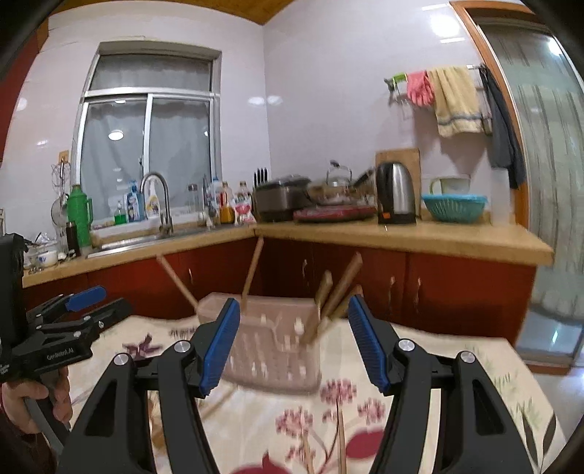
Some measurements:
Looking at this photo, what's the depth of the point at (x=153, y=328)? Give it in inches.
19.7 in.
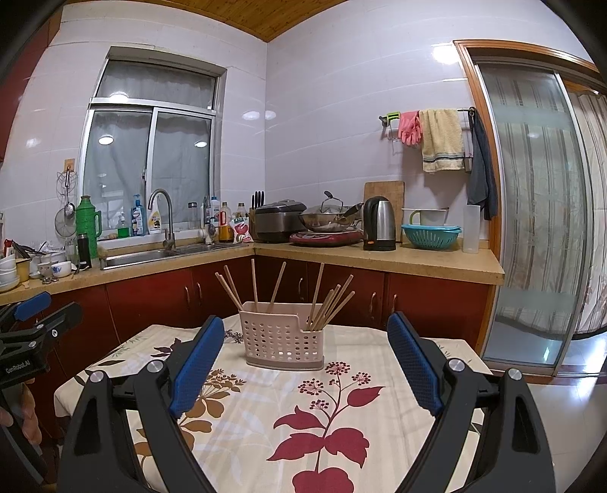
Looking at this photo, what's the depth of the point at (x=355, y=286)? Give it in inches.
33.8 in.
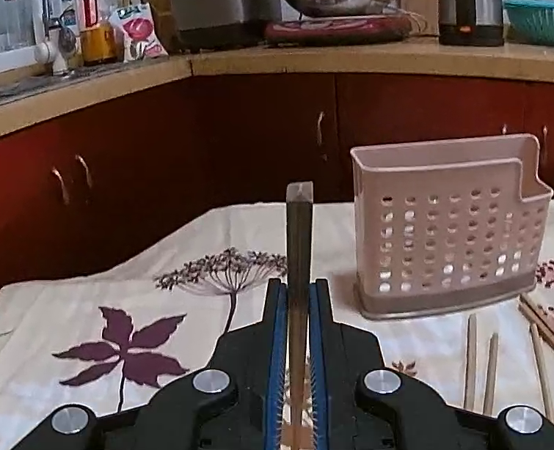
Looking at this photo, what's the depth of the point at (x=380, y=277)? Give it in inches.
15.2 in.
